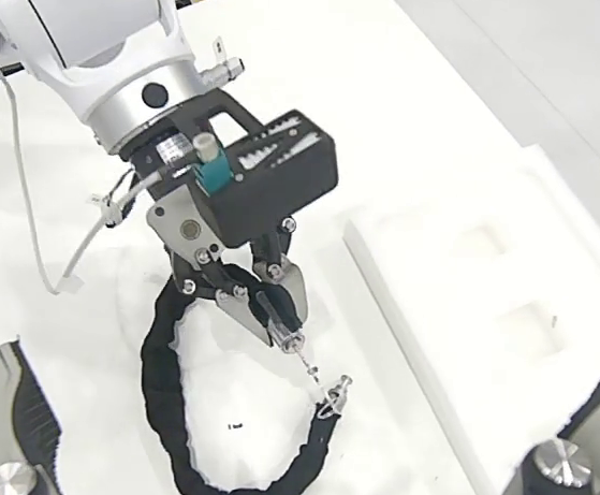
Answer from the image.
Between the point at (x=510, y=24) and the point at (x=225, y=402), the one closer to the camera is the point at (x=225, y=402).
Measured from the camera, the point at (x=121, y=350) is 452 mm away.
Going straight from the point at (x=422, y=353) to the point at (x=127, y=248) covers 295 mm.
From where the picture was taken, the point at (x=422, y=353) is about 413 mm away.
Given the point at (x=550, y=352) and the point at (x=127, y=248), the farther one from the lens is the point at (x=127, y=248).
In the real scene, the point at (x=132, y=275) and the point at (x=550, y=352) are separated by 381 mm, point to point.
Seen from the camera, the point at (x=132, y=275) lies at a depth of 488 mm.
